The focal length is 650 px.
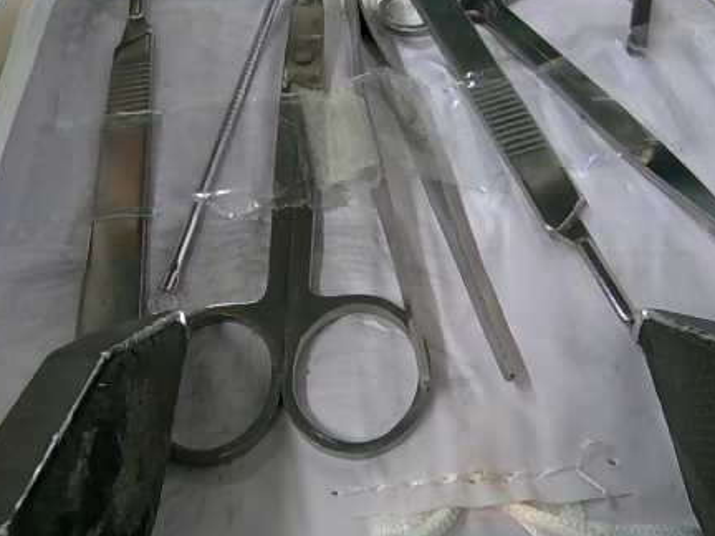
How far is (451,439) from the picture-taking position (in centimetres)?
9.3

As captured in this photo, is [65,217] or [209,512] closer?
[209,512]

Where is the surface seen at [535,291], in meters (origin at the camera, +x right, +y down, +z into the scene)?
(0.029, 0.004, 0.105)

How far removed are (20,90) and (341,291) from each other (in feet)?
0.272

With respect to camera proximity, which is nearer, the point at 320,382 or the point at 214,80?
the point at 320,382

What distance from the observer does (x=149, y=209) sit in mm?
119

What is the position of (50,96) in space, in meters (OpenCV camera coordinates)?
(-0.064, -0.036, 0.136)

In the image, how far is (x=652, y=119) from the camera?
0.130 metres

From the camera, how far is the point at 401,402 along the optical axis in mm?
96

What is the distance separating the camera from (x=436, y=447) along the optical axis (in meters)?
0.092

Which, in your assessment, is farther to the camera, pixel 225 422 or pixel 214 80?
pixel 214 80

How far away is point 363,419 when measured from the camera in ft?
0.310

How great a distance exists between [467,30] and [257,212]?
6.4cm

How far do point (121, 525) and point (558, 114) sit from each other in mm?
107

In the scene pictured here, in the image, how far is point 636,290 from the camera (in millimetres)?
104

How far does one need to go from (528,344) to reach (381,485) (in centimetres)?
3.2

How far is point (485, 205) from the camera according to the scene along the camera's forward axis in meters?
0.116

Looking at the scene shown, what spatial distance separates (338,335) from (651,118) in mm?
78

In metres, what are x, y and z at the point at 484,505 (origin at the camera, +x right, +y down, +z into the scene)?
(0.017, 0.032, 0.086)

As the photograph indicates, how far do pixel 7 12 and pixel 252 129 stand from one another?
81 millimetres

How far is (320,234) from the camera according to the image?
114 millimetres
